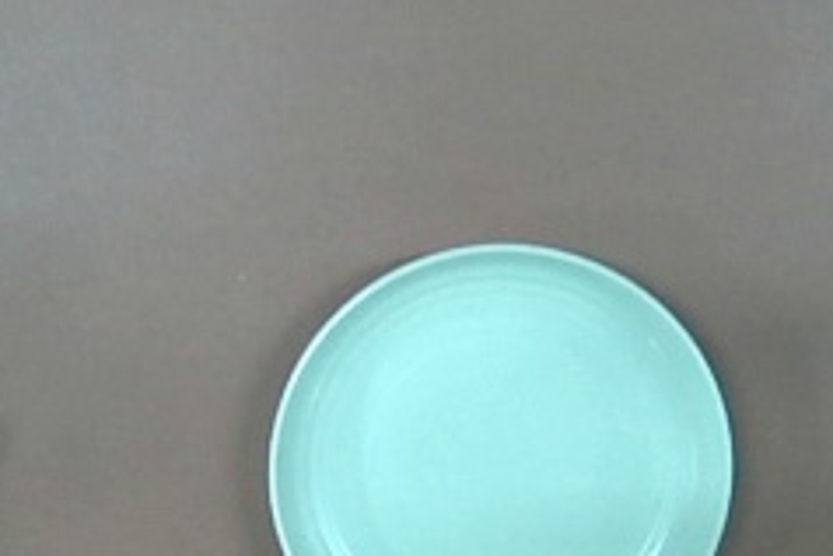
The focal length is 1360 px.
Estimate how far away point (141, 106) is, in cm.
58.3
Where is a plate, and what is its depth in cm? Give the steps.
Pixel: (498, 442)
Endpoints: (271, 470), (733, 470)
Size in the image = 733 - 271 = 462 px
Physical size ≈ 19.9 cm
Distance from the camera = focal length × physical size / size in the image = 1360 × 19.9 / 462 = 58.6 cm
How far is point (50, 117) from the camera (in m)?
0.58
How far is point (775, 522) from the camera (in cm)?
61.1
